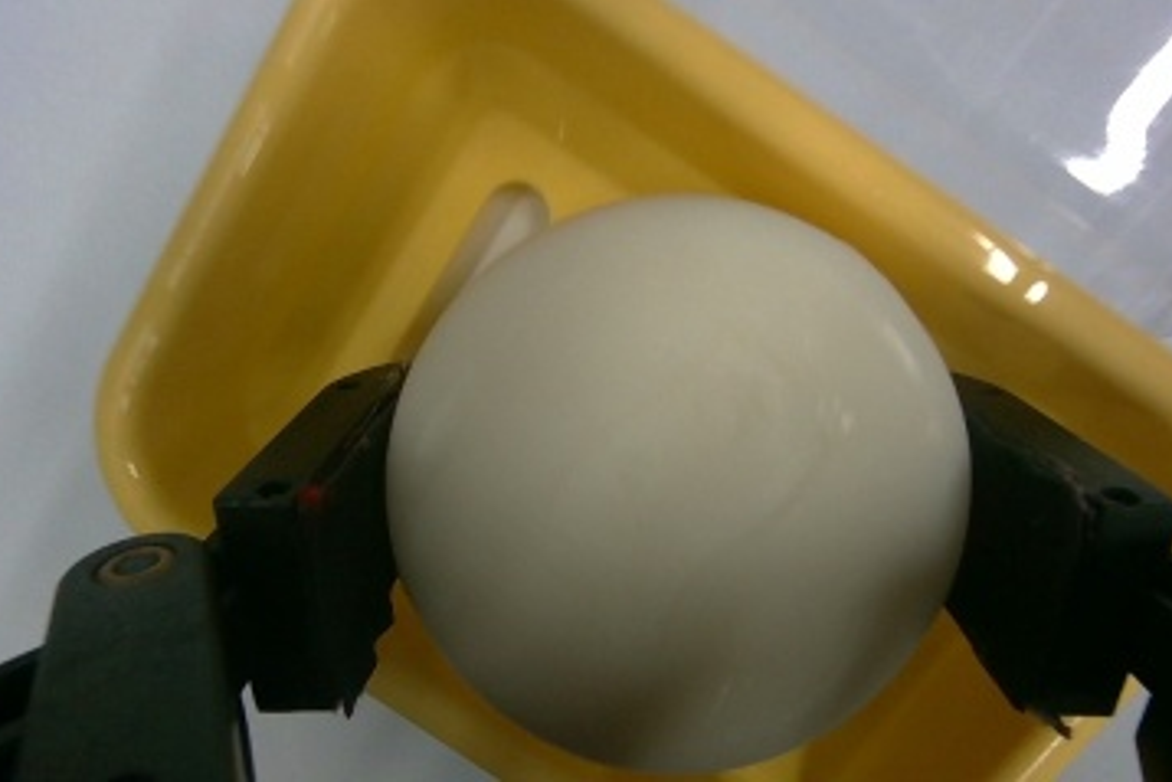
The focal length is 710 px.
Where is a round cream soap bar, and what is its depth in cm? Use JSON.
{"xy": [676, 472], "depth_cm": 6.9}
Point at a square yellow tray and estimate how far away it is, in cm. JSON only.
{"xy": [430, 99], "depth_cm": 10.8}
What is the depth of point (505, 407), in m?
0.07
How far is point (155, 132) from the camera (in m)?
0.12
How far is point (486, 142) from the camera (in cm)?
11.6
